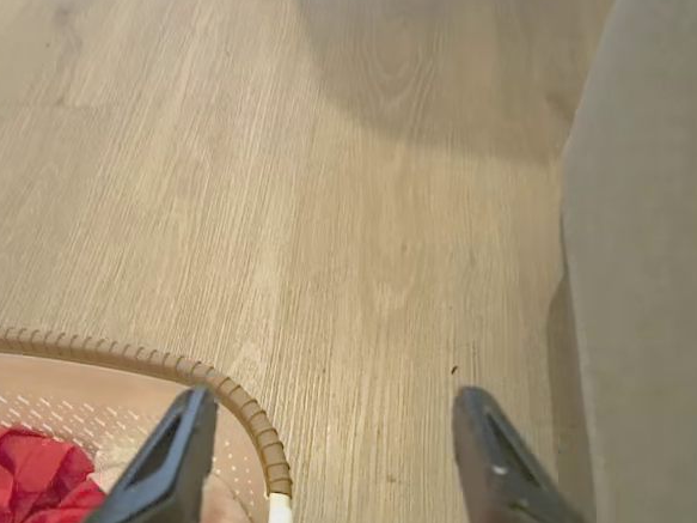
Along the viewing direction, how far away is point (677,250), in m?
Looking through the camera, point (677,250) is about 0.219 m away.
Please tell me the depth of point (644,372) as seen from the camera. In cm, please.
Along the camera's viewing axis, point (644,372) is 23.0 cm out.
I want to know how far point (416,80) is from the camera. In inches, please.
Point (416,80) lies at roughly 24.7 in from the camera.
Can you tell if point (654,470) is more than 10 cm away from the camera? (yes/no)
Yes
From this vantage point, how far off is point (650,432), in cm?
The distance from the camera to point (650,432) is 21.9 cm.
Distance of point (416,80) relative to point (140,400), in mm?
Taking depth into account, point (140,400) and point (416,80) are 457 mm apart.
